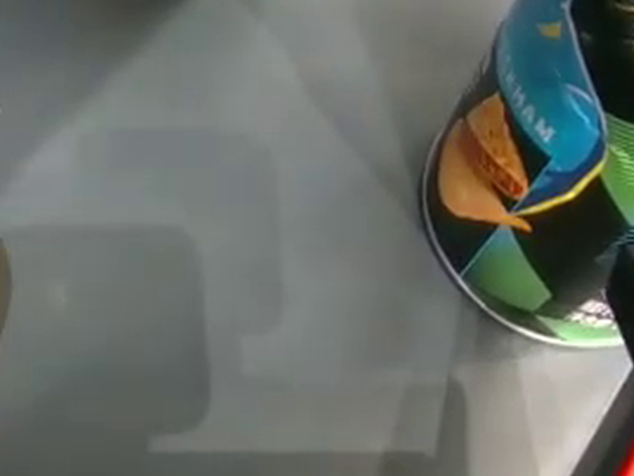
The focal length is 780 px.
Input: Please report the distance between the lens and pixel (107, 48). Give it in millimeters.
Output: The depth is 191 millimeters.
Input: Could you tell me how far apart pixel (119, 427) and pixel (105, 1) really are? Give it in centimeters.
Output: Roughly 10.9 centimeters.
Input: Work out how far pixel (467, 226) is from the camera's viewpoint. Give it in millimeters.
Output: It's 158 millimeters away.
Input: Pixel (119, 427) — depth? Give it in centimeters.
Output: It's 15.0 centimeters away.
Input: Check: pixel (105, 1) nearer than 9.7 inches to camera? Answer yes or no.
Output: Yes
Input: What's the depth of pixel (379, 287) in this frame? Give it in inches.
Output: Roughly 6.6 inches.
